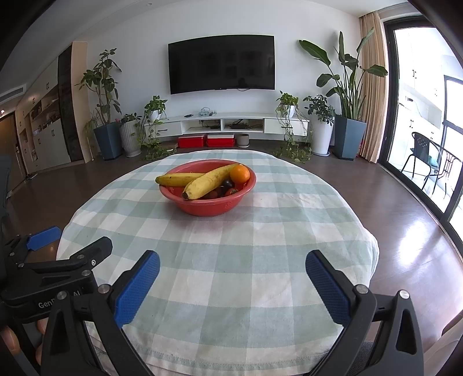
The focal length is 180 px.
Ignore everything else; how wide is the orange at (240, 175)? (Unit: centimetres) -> 3.7cm
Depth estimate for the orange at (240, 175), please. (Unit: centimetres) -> 33.0cm
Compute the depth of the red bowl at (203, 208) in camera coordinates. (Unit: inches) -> 11.6in
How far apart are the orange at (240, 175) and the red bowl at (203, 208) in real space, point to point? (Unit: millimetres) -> 94mm
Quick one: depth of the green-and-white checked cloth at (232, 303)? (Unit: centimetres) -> 18.9cm
